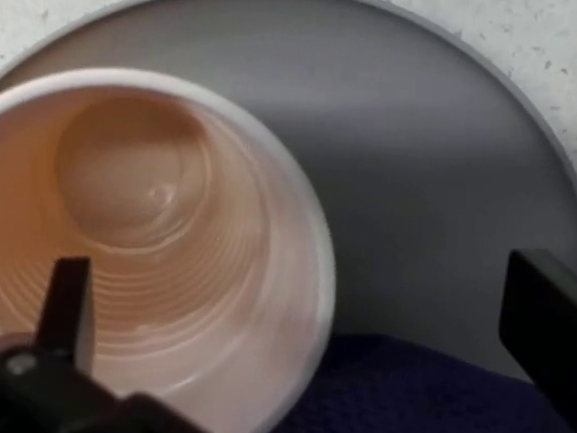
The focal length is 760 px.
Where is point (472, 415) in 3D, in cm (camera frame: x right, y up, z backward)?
(5.9, -6.5, -26.5)

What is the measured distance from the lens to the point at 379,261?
0.969 feet

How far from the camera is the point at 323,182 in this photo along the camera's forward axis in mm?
283

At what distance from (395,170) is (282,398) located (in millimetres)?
126

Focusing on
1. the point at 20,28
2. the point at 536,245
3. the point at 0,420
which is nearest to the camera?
the point at 0,420

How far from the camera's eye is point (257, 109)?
269mm

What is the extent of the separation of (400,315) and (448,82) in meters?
0.089

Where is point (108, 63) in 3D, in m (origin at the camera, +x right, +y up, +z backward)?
(-0.061, 0.052, -0.251)

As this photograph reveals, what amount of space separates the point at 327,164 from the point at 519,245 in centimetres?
7.9

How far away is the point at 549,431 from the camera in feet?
0.861

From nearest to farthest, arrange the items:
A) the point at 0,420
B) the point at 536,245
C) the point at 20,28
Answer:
1. the point at 0,420
2. the point at 20,28
3. the point at 536,245

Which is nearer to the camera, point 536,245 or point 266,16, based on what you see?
point 266,16

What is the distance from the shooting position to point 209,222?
262 millimetres

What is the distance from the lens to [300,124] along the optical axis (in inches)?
10.80

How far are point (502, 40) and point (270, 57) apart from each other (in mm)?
83

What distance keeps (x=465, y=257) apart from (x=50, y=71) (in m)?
0.166

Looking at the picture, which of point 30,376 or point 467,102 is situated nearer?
point 30,376

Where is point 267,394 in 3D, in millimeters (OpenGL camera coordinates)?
(-5, -43, -187)

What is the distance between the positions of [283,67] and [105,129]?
0.214 feet

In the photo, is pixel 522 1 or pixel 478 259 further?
pixel 478 259

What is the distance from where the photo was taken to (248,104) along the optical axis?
26.8cm

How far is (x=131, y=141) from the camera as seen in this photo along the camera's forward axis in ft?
0.864

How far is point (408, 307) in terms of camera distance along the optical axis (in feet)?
0.995
